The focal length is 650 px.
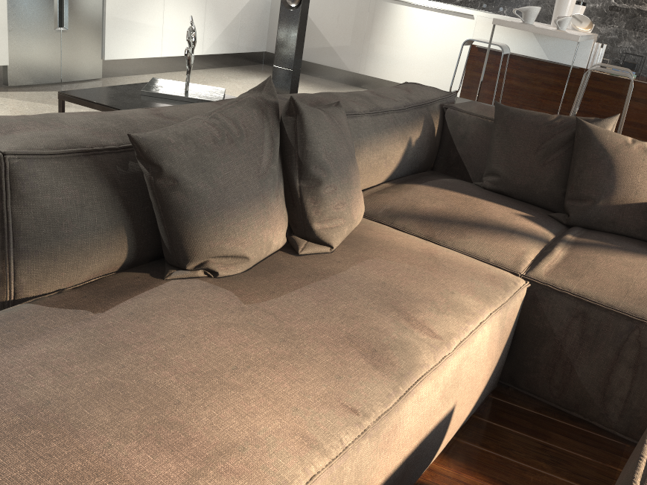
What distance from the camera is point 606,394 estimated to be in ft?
5.80

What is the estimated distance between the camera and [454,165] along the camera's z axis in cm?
274

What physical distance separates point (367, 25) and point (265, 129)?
5678mm

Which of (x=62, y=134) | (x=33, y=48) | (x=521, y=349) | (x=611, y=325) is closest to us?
(x=62, y=134)

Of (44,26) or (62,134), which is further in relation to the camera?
(44,26)

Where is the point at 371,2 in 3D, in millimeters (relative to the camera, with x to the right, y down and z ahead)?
(507, -2483, 6784)

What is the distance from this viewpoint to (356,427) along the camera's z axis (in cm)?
111

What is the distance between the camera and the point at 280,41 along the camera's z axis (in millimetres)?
2740

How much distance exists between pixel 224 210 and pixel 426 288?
0.53 metres

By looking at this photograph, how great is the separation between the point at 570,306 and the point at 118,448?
4.23ft

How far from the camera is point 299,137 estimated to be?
63.6 inches

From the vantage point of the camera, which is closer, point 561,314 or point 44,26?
point 561,314

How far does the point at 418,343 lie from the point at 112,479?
0.68m

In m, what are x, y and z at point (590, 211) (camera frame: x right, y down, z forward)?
(0.91, -0.10, 2.17)

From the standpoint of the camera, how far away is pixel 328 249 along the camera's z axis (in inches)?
66.2

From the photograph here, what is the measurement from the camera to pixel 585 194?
2.20 m

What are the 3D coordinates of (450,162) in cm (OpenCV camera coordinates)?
(54, -34, 275)

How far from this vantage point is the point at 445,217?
83.3 inches

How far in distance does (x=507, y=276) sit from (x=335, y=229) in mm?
516

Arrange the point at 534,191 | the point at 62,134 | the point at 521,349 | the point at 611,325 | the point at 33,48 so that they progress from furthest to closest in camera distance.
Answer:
1. the point at 33,48
2. the point at 534,191
3. the point at 521,349
4. the point at 611,325
5. the point at 62,134

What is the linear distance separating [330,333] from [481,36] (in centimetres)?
577

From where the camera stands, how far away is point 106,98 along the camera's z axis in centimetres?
228

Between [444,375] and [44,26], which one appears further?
[44,26]
